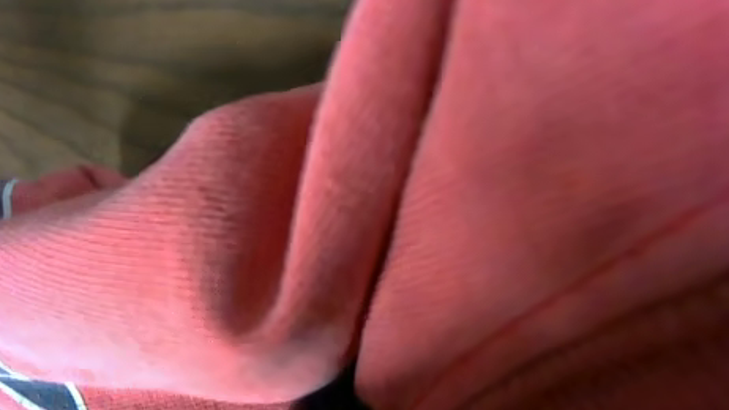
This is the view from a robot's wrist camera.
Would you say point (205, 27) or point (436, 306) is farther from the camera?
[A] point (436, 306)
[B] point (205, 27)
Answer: B
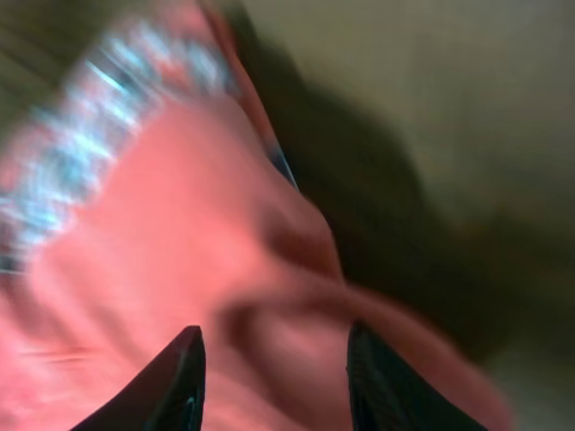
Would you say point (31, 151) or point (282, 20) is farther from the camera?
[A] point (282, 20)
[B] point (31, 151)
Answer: B
